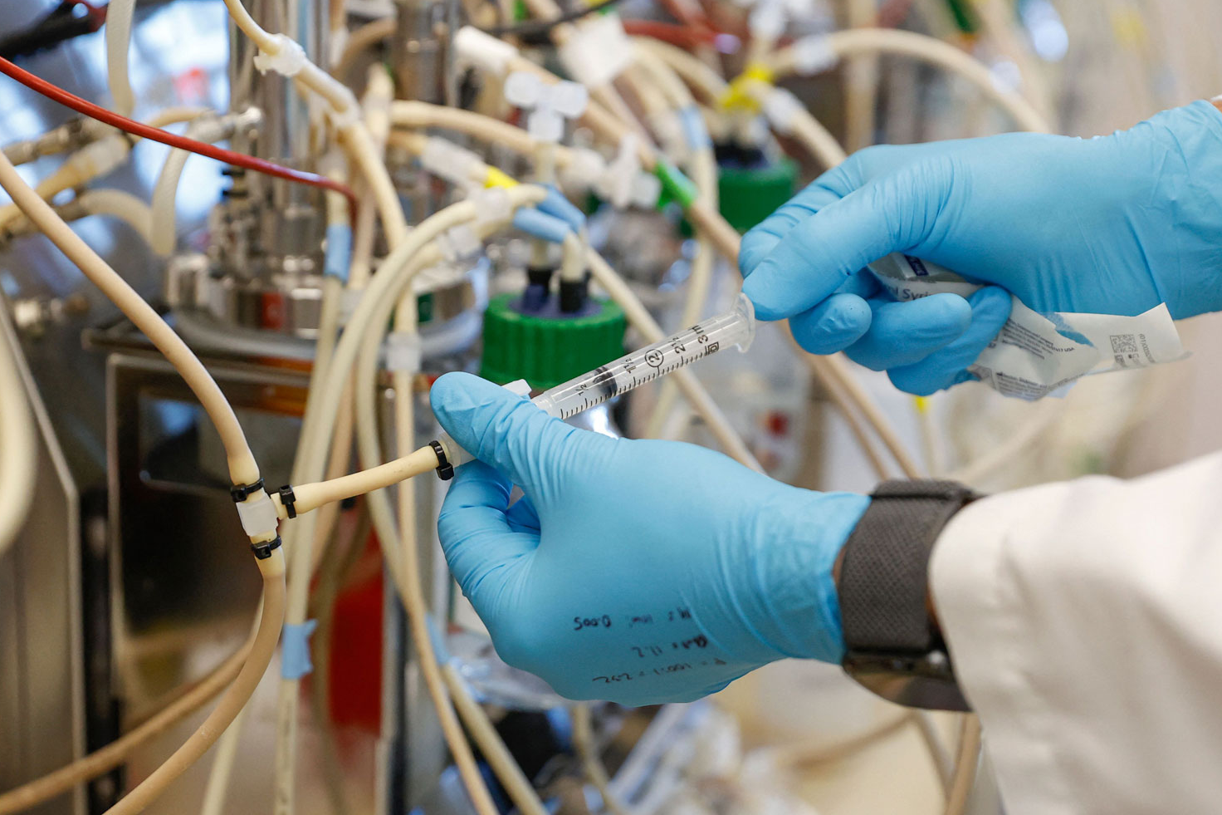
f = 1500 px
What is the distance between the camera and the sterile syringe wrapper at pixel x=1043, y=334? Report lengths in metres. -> 0.539
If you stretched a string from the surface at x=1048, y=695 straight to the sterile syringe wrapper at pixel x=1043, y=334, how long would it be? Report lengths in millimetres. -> 171
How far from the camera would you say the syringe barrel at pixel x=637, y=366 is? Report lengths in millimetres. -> 506
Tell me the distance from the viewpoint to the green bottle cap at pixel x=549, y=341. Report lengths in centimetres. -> 53.4
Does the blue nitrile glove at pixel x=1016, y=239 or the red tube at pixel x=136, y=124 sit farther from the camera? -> blue nitrile glove
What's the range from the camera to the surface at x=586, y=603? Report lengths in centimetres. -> 45.3
